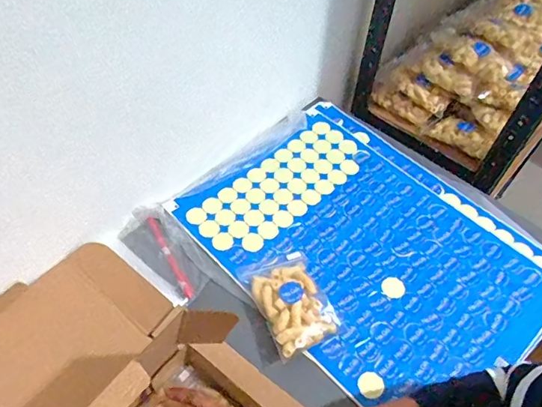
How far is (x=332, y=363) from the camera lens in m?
0.517

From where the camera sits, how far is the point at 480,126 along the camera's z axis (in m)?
0.748

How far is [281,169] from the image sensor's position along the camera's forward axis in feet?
2.279

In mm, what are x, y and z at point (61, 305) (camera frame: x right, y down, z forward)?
(-252, 123, 531)

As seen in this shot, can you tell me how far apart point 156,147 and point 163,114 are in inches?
1.94

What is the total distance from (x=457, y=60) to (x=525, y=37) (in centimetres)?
15.3

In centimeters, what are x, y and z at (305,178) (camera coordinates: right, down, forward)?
(5.2, -3.9, 68.7)

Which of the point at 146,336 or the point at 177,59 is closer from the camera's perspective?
the point at 146,336

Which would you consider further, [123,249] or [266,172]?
[266,172]

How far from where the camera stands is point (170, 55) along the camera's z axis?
64.7 cm

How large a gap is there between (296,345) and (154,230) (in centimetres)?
25.4

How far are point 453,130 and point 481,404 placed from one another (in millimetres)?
497

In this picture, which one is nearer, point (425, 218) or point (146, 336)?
point (146, 336)

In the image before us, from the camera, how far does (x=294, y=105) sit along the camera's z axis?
740 millimetres

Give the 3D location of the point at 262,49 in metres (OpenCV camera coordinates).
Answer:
(-0.013, -0.235, 0.692)

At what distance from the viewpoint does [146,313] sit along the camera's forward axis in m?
0.529

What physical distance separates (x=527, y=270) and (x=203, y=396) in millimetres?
454

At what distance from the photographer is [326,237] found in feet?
2.040

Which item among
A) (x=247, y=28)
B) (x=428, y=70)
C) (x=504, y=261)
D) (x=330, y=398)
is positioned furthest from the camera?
(x=428, y=70)

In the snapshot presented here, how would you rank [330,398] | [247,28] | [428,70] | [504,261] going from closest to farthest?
[330,398], [504,261], [247,28], [428,70]

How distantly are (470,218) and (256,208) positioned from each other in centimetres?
31.0

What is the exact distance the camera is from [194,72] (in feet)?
2.188

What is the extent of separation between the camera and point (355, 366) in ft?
1.694
